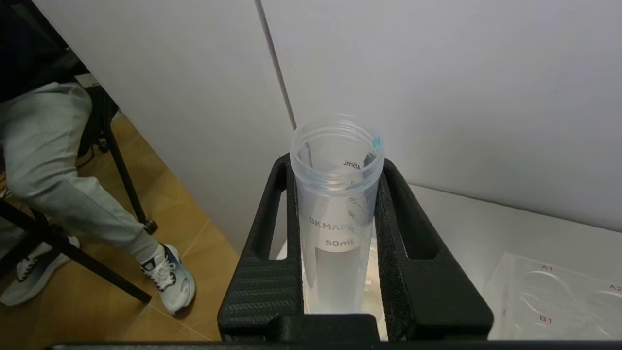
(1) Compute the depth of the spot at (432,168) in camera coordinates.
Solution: 35.1 cm
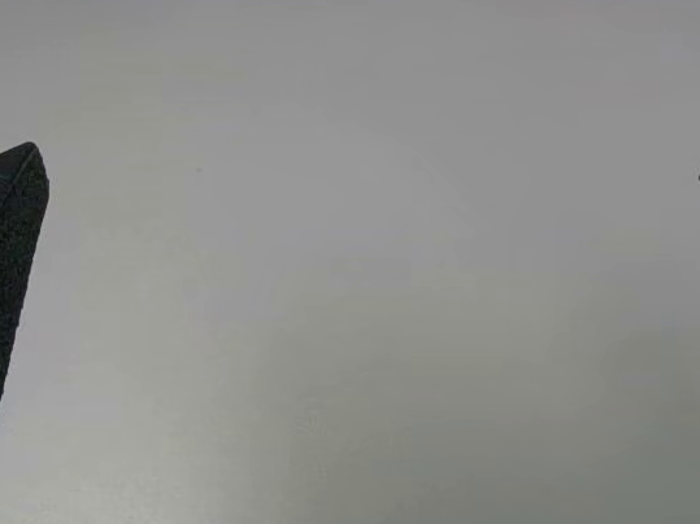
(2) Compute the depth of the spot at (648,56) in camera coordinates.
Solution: 35.7 cm
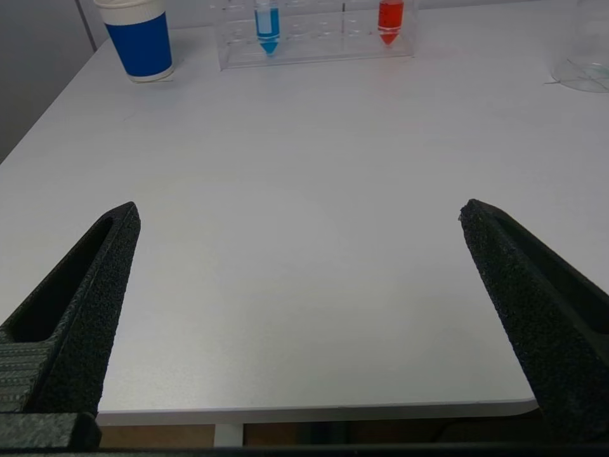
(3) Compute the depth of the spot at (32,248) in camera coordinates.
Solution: 30.6 cm
